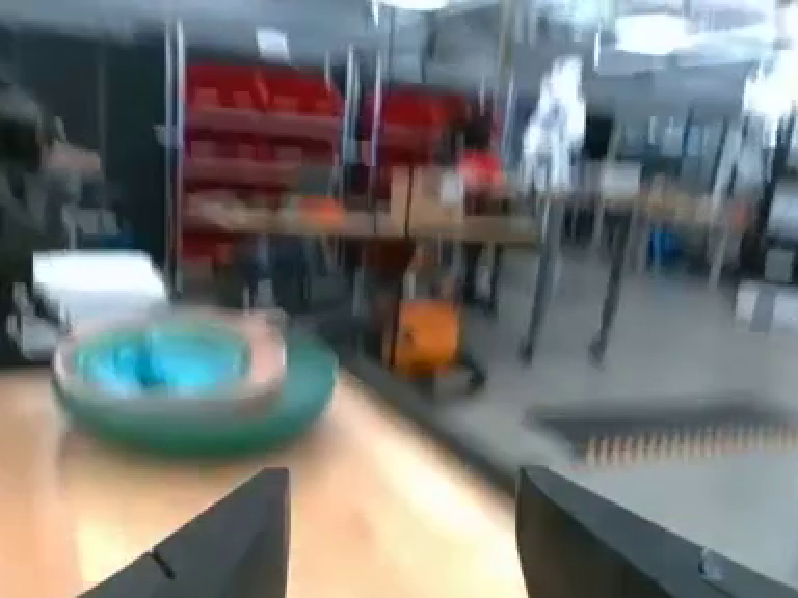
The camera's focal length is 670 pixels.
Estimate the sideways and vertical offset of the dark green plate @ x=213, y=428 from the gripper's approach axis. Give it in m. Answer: Left 0.102m and down 0.155m
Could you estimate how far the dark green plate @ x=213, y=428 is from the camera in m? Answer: Roughly 0.502m
